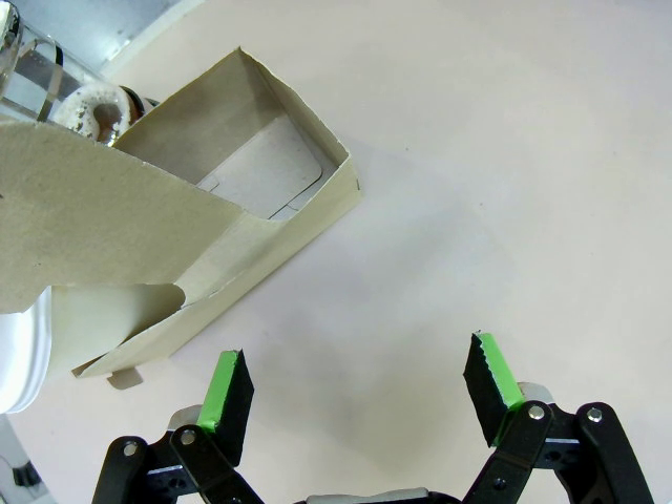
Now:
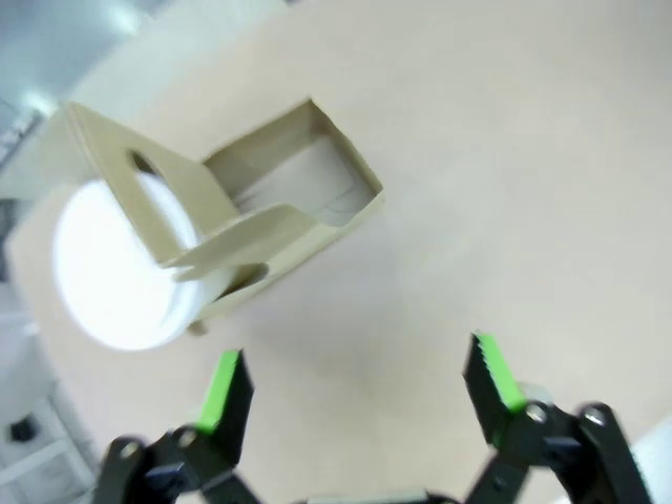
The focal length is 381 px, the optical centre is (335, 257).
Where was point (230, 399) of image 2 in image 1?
on the gripper
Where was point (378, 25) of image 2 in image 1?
out of view
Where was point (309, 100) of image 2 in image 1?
[237, 48]
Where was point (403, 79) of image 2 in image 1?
[380, 39]
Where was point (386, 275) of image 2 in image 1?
[373, 295]
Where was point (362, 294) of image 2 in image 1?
[342, 323]
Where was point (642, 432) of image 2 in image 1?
out of view
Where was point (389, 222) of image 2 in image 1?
[372, 221]
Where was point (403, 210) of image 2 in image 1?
[391, 204]
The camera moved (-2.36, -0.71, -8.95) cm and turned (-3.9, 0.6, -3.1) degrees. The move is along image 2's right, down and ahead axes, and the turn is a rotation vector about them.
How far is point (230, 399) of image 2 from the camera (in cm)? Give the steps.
In image 1: it moves with the camera, so can't triangulate
Depth by eye ≈ 11.3 cm
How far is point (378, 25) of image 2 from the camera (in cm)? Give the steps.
In image 1: out of view, so can't triangulate
Depth by eye ≈ 32.2 cm
